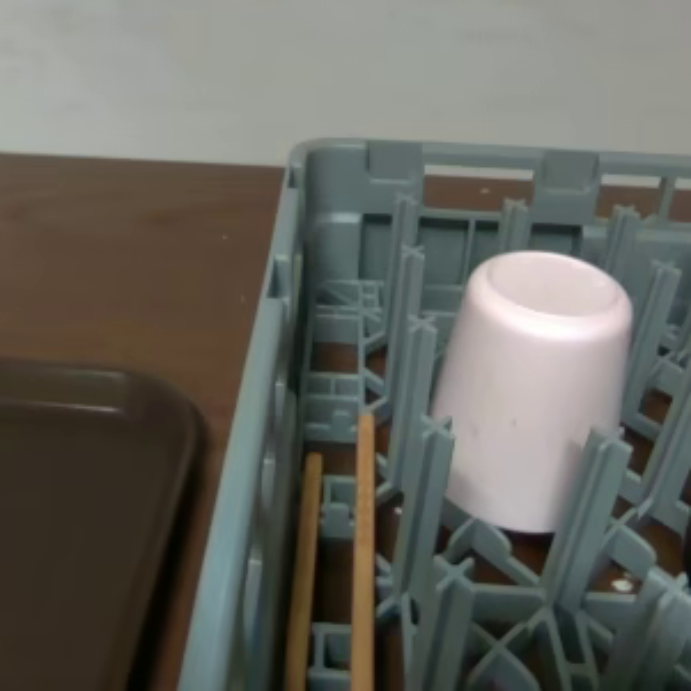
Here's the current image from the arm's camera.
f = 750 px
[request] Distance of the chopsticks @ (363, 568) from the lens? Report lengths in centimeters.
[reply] 26.3 centimeters, roughly.
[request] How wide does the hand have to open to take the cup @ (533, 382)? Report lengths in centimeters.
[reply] 6.2 centimeters
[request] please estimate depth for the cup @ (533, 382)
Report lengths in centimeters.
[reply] Looks like 24.3 centimeters.
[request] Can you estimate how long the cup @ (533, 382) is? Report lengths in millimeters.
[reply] Maybe 99 millimeters.
